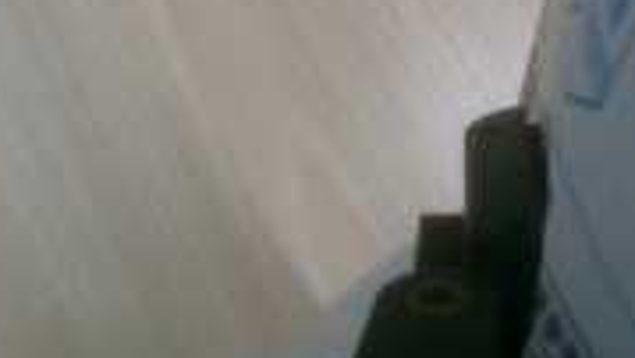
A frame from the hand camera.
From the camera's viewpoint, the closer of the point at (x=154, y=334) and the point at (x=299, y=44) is the point at (x=154, y=334).
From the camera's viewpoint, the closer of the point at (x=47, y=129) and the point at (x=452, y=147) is the point at (x=47, y=129).
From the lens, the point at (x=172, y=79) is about 176 mm away.
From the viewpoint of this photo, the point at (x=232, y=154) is 175 mm away.
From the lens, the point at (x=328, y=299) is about 171 mm away.
